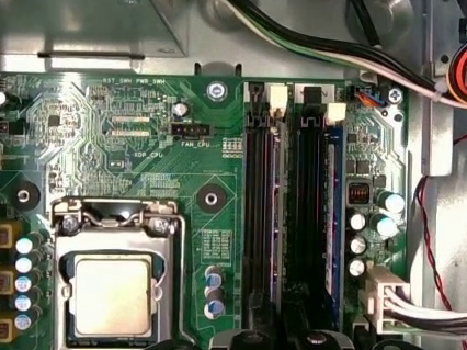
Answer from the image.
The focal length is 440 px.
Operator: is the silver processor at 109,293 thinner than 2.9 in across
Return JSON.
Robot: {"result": true}
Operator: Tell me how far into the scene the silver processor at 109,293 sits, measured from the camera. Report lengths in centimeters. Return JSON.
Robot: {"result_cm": 16.9}
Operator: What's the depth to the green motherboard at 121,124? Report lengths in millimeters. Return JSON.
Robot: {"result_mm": 175}
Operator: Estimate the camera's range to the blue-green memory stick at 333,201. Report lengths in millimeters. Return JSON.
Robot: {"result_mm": 155}
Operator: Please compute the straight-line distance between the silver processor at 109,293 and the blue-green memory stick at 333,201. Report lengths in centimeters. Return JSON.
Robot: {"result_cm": 9.4}
